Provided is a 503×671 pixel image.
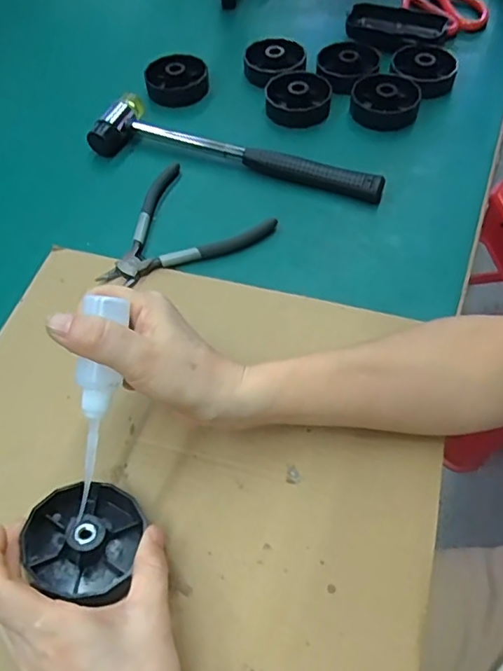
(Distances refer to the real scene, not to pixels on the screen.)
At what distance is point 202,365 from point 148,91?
39.3 centimetres

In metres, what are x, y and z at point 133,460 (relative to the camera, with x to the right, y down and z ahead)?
(-0.079, 0.084, 0.359)

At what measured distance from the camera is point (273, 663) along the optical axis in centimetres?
29.1

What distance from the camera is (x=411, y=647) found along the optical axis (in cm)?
29.4

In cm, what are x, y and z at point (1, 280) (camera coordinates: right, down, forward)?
(-21.2, -4.6, 45.1)

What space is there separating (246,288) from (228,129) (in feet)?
0.68

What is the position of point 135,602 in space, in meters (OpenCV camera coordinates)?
(-0.059, 0.137, 0.273)

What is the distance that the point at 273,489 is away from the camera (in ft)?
1.13

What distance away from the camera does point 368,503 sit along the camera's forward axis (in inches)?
13.29

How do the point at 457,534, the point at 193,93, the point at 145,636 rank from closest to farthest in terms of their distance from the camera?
the point at 145,636, the point at 193,93, the point at 457,534

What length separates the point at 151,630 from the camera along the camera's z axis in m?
0.27

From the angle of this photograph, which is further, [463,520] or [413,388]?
[463,520]

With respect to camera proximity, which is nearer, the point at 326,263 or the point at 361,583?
the point at 361,583

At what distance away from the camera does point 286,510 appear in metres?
0.34

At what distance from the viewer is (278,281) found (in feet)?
1.43

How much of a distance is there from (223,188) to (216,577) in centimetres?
33.8

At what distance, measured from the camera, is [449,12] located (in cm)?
62.6

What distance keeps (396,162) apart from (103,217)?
0.28 m

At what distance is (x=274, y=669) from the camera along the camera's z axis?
0.29 meters

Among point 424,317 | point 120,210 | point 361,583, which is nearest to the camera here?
point 361,583

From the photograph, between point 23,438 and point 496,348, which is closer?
point 496,348

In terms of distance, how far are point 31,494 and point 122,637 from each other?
0.418 ft

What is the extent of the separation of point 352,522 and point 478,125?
0.44 metres
